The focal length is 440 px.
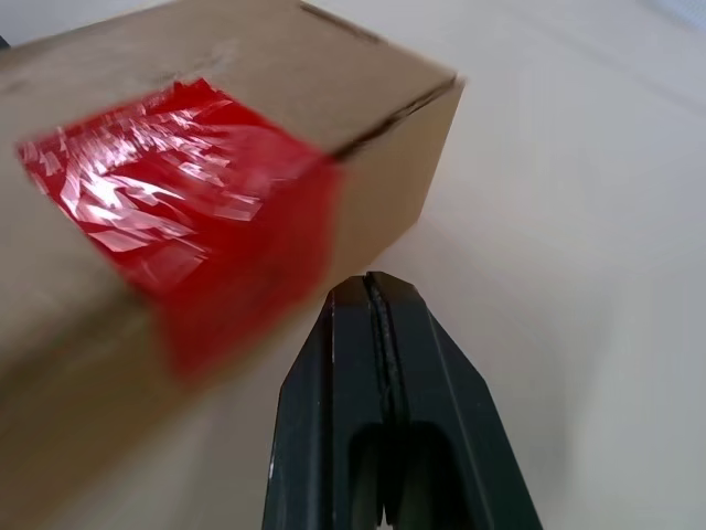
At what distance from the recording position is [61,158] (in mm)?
88

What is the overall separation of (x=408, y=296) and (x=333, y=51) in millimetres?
73

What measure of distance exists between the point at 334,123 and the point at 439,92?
34 mm

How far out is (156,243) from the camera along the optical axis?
76 mm

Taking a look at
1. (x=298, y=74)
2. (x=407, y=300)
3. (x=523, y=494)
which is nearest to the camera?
(x=523, y=494)

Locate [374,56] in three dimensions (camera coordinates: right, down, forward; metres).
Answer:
(0.007, -0.054, 0.113)

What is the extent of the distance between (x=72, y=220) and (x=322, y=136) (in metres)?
0.050

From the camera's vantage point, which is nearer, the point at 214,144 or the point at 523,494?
the point at 523,494

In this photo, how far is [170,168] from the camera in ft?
0.289

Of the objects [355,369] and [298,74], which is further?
[298,74]

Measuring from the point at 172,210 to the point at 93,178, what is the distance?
0.063 ft

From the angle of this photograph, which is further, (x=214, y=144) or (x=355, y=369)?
(x=214, y=144)

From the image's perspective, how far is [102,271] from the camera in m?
0.073

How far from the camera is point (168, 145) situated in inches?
3.66

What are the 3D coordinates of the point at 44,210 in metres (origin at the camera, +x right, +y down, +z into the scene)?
(-0.056, -0.010, 0.080)

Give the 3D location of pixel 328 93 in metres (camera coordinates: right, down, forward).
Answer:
(-0.004, -0.039, 0.100)

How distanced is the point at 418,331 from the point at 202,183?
50 mm

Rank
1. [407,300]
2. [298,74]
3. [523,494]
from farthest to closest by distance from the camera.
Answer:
[298,74] > [407,300] > [523,494]

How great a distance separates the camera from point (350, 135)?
0.091 m

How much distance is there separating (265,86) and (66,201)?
0.163ft

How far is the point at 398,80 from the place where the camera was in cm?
10.6

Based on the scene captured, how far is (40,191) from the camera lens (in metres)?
0.083

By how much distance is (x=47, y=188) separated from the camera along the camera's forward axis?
83 mm
